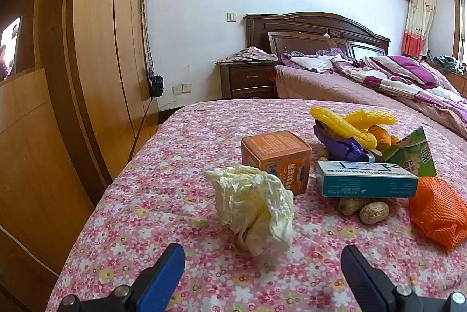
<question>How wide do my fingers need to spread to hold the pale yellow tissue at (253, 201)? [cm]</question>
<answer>My estimate is 5.2 cm.</answer>
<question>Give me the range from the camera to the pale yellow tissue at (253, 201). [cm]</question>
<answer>It's 13.2 cm away.</answer>
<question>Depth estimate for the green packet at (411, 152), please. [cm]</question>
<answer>The depth is 19.2 cm.</answer>
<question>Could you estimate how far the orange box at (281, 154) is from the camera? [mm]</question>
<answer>162 mm.</answer>
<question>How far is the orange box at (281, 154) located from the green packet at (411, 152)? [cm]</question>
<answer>Estimated: 15.0 cm.</answer>
